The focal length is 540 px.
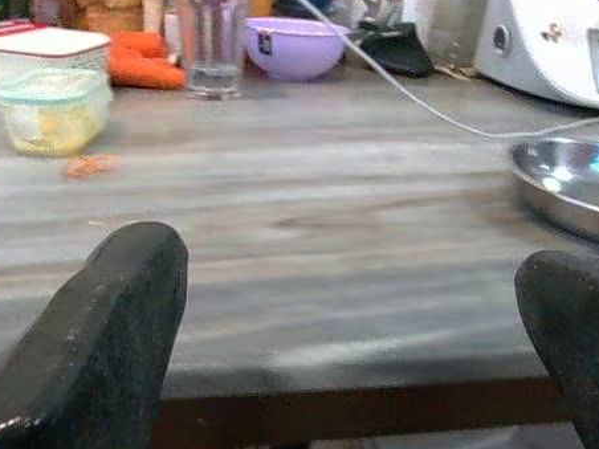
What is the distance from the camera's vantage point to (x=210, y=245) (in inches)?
11.89

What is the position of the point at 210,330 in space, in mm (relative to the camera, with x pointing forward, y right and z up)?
(237, -39, -47)

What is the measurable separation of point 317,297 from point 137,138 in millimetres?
260

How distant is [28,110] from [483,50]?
0.613 metres

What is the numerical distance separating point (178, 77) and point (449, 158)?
31.1 centimetres

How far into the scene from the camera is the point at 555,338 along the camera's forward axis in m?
0.090

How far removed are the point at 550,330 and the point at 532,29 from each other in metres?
0.629

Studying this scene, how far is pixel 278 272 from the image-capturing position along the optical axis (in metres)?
0.281

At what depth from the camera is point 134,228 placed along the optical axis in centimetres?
9.6

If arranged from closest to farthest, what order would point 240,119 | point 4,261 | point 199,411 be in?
point 199,411 < point 4,261 < point 240,119

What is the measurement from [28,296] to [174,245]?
0.616 feet

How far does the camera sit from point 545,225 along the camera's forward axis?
345mm

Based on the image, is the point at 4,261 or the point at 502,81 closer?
the point at 4,261

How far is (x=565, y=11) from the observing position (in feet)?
2.069

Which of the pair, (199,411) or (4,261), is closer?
(199,411)

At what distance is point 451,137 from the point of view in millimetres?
511

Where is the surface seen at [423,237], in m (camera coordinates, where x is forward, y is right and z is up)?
(0.324, 0.076, -0.008)

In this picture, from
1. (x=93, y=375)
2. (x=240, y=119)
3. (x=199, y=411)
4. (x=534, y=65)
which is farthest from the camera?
(x=534, y=65)

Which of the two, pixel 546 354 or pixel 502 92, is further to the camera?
pixel 502 92

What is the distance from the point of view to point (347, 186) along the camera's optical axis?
38.8cm

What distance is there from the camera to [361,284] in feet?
0.905

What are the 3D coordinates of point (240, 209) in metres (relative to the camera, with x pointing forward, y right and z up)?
(0.343, -0.037, 0.009)
